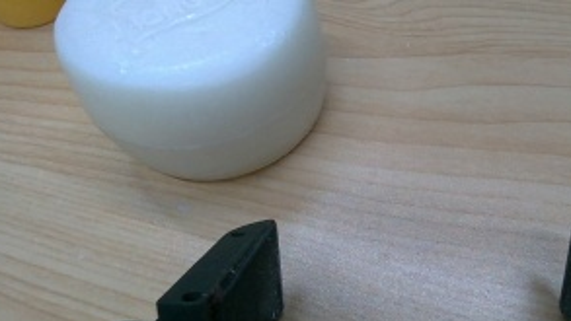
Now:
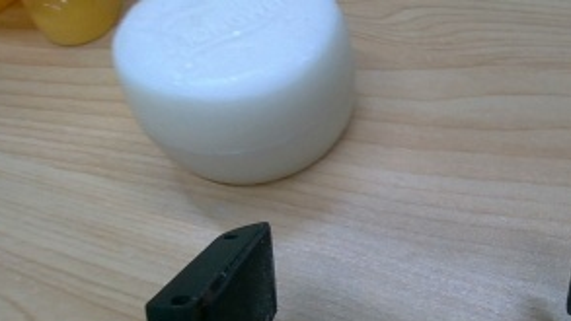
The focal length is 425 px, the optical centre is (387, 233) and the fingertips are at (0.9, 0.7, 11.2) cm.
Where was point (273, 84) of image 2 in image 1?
[229, 72]
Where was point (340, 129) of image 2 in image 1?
[310, 121]
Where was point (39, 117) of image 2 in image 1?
out of view
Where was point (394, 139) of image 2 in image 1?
[369, 131]
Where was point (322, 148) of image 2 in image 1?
[291, 142]
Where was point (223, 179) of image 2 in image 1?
[183, 175]
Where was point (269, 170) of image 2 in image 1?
[233, 165]
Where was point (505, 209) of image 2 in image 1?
[485, 207]
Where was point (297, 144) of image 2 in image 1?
[260, 138]
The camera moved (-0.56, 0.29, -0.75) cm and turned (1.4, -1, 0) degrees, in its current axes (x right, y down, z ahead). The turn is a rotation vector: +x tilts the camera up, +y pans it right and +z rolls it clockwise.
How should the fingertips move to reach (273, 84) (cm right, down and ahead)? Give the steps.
Same point in image 1: (229, 72)
Lens distortion: small
With the camera's turn undone = (229, 72) rotated by (-1.4, 1, 0) degrees = (239, 85)
Disparity in x = 239 - 273 = -34 px
Pixels from centre = 239 - 387 = -148 px
Depth = (focal length × move right - pixels from centre × move ahead) / disparity = (425 × (-0.56) - (-148) × (-0.75)) / (-34) = (-238 - 111) / (-34) = -349 / (-34) = 10.3 cm
Right of the camera = (x - centre x) × depth / focal length = (273 - 387) × 10.3 / 425 = -2.8 cm
Down from the camera = (y - centre y) × depth / focal length = (84 - 233) × 10.3 / 425 = -3.6 cm
From the fingertips = (right, down, depth) - fingertips = (-2.8, -3.6, 10.3) - (0.9, 0.7, 11.2) = (-3.7, -4.3, -0.9) cm
Between the fingers? no
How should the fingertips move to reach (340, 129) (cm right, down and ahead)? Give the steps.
Same point in image 1: (310, 121)
Lens distortion: small
With the camera's turn undone = (310, 121) rotated by (-1.4, 1, 0) degrees = (318, 132)
Disparity in x = 318 - 340 = -22 px
Pixels from centre = 318 - 387 = -69 px
Depth = (focal length × move right - pixels from centre × move ahead) / disparity = (425 × (-0.56) - (-69) × (-0.75)) / (-22) = (-238 - 51.75) / (-22) = -289.75 / (-22) = 13.2 cm
Right of the camera = (x - centre x) × depth / focal length = (340 - 387) × 13.2 / 425 = -1.5 cm
Down from the camera = (y - centre y) × depth / focal length = (129 - 233) × 13.2 / 425 = -3.2 cm
From the fingertips = (right, down, depth) - fingertips = (-1.5, -3.2, 13.2) - (0.9, 0.7, 11.2) = (-2.4, -3.9, 2.0) cm
Between the fingers? no
